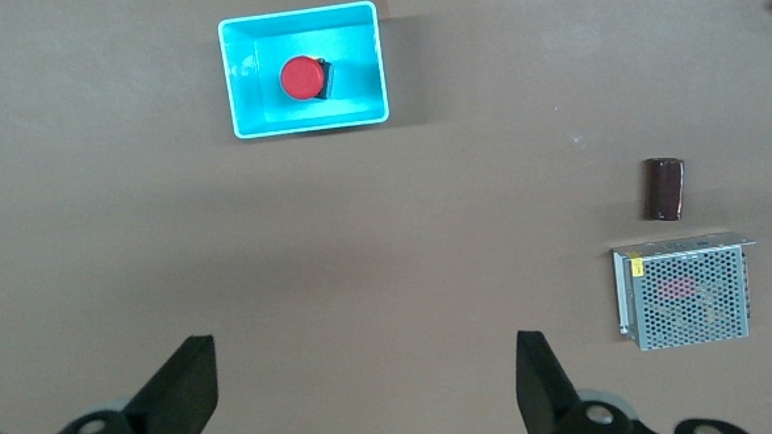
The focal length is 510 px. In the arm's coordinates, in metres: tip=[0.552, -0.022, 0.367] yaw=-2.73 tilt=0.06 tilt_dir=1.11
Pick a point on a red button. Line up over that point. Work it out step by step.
Red button: pixel (301, 75)
Spot straight below the gripper: (409, 166)
Gap right in the image ≈ -0.091 m
Gap up in the image ≈ 0.094 m
Image right, in the arm's axes = (cos(yaw), sin(yaw)) = (cos(-2.73), sin(-2.73)) = (-0.916, -0.400)
Image up, in the arm's axes = (-sin(yaw), cos(yaw)) = (0.400, -0.916)
Move = gap right · image right + gap up · image up = -0.091 · (-0.916, -0.400) + 0.094 · (0.400, -0.916) = (0.121, -0.050) m
New position = tip + move = (0.552, -0.022) + (0.121, -0.050) = (0.673, -0.072) m
Length of the move = √(0.121² + (-0.050)²) = 0.131 m
Lined up before moving (within 0.02 m)? 0.131 ≥ 0.02, so no
